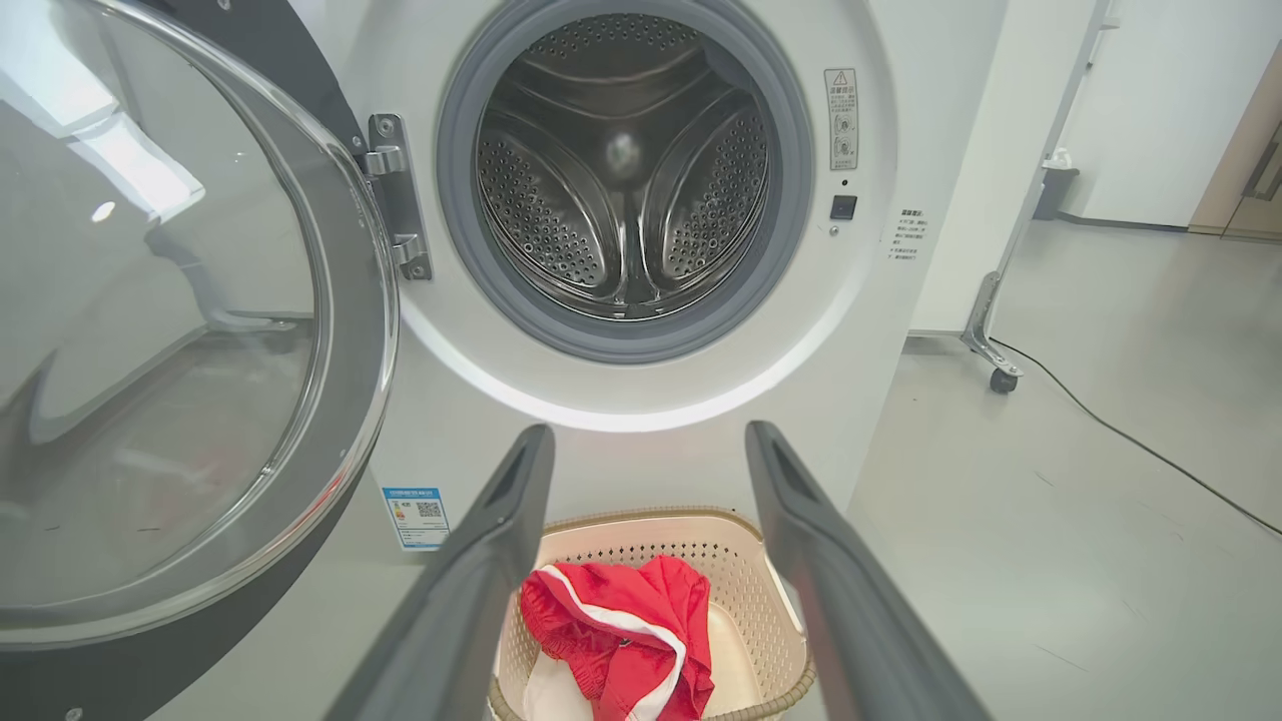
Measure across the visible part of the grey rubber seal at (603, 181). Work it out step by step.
Real size ≈ 31.2 cm
Edge pixels: (438, 181), (812, 181)
Size in pixels = 812 - 438 = 374 px
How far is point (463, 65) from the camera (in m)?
0.36
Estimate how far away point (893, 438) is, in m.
0.88
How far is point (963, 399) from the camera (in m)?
1.00
